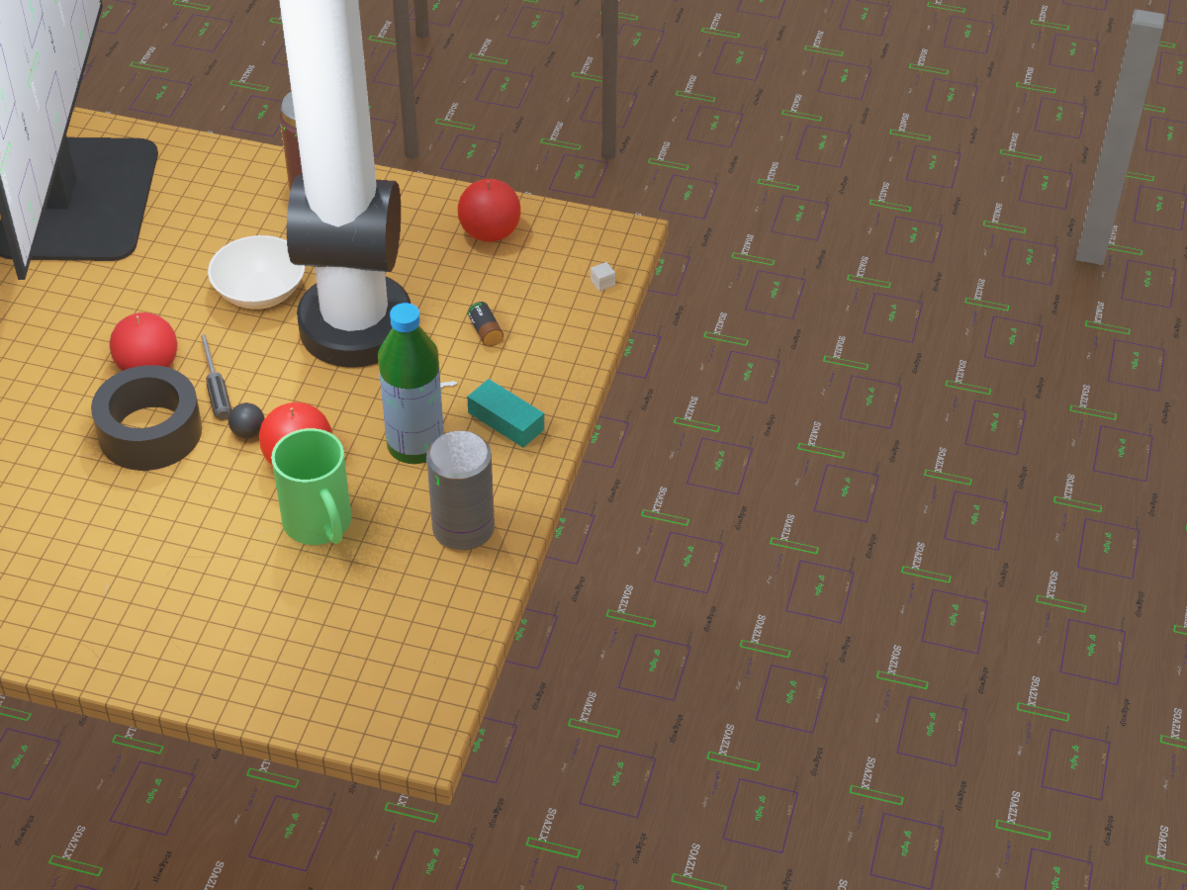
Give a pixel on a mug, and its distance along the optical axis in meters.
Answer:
[312, 487], 2.155 meters

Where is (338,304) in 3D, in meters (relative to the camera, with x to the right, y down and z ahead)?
(-0.285, -0.158, 2.360)

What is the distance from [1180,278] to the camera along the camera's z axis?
3.85 m

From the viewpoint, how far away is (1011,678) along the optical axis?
10.643 ft

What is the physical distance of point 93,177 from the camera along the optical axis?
2.60 meters

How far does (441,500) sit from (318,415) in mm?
192

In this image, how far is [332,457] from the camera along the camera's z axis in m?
2.22

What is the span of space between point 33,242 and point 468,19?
83.76 inches

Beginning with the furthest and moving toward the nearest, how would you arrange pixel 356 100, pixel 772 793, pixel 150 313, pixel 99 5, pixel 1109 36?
pixel 1109 36, pixel 772 793, pixel 99 5, pixel 150 313, pixel 356 100

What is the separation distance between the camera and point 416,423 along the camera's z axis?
2.25 metres

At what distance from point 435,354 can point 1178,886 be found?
4.802ft

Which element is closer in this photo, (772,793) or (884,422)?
(772,793)

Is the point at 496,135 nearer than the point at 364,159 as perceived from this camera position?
No

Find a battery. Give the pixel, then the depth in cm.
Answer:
(485, 323), 241.1 cm

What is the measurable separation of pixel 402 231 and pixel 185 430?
420 millimetres

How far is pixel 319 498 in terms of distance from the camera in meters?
2.17

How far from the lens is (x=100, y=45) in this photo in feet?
14.09

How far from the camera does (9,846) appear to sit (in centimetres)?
303.4

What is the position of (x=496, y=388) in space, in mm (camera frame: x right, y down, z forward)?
(-108, -63, 2340)
